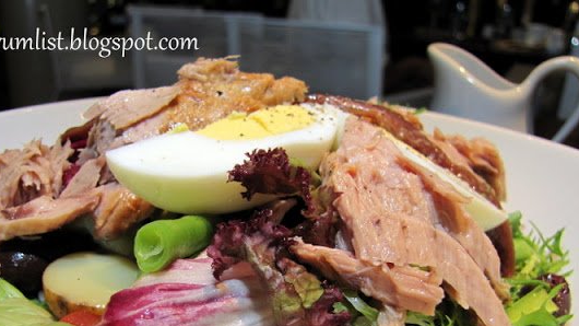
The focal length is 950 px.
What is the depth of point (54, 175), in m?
0.252
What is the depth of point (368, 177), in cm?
21.6
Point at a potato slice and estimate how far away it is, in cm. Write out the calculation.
Position in the image: (85, 281)
Endpoints: (44, 293), (137, 268)
Span in the image = √((137 − 44)² + (293 − 268)²) = 96 px
Real span ≈ 2.3 cm
Distance = focal length × real span / span in the image = 950 × 2.3 / 96 = 22.8 cm
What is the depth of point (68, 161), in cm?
25.9
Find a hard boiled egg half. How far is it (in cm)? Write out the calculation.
Position in the image: (219, 152)
Endpoints: (122, 183), (343, 121)
Span in the image = √((343 − 122)² + (183 − 121)²) = 230 px
Real span ≈ 5.3 cm
Distance = focal length × real span / span in the image = 950 × 5.3 / 230 = 21.9 cm
